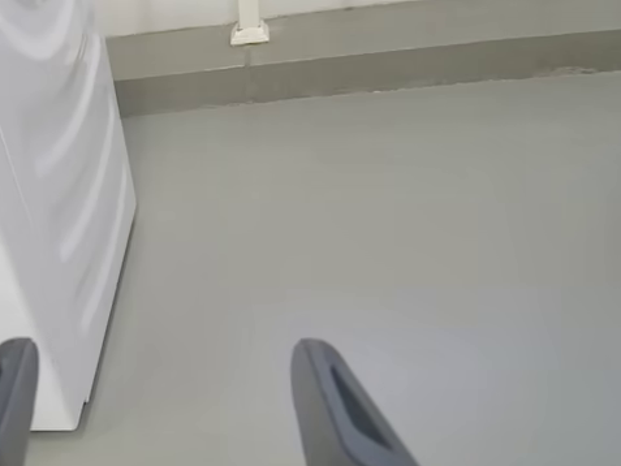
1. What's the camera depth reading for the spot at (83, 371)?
60 cm.
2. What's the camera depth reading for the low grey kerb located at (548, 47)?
115 cm.
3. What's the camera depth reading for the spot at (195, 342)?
69 cm.
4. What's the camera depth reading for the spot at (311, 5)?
133 cm.
